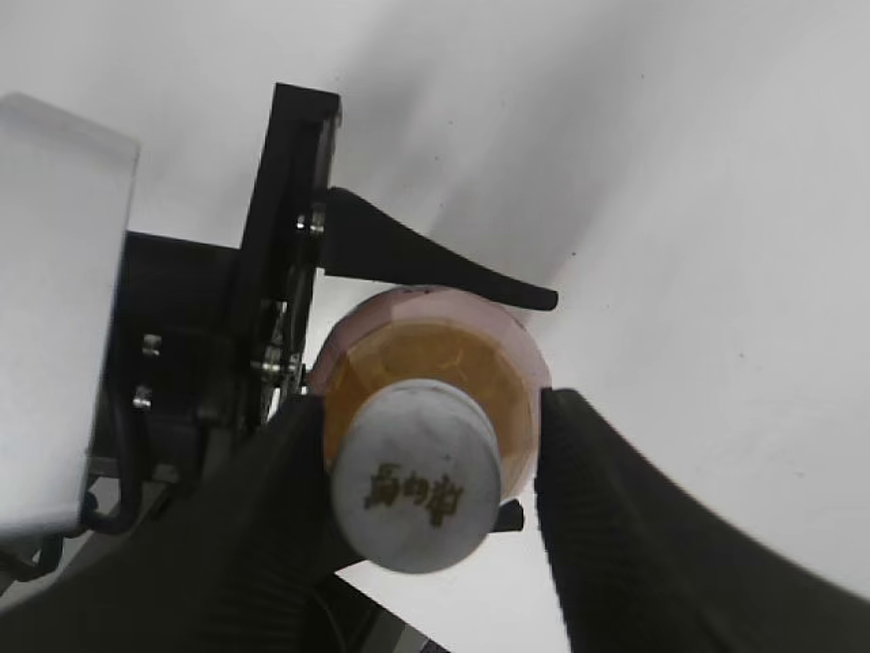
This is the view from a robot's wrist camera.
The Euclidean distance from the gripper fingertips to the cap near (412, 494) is 1.1 centimetres.
